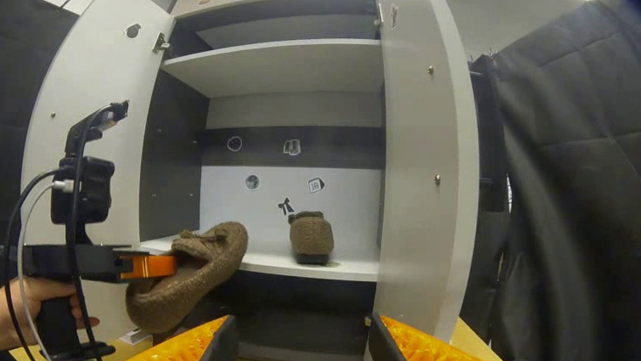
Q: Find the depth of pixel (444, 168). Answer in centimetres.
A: 16.7 cm
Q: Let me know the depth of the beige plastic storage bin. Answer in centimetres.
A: I can't find the beige plastic storage bin in this picture.
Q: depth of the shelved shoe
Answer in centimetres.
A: 43.7 cm
